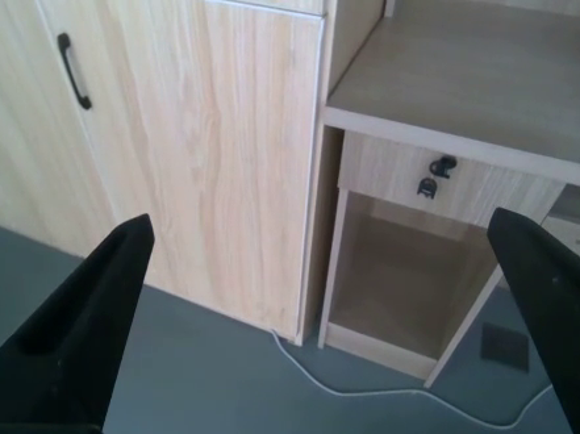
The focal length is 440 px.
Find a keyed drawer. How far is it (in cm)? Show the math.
Pixel: (386, 168)
Endpoints: (342, 160), (548, 210)
Size in pixels = sqrt((548 - 342)**2 + (210 - 160)**2) = 212 px
Actual size ~ 27.5 cm
Depth = focal length * actual size / size in pixels = 440 * 27.5 / 212 = 57.1 cm
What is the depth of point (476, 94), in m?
0.59
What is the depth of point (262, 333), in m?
1.06
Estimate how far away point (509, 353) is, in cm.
104.1
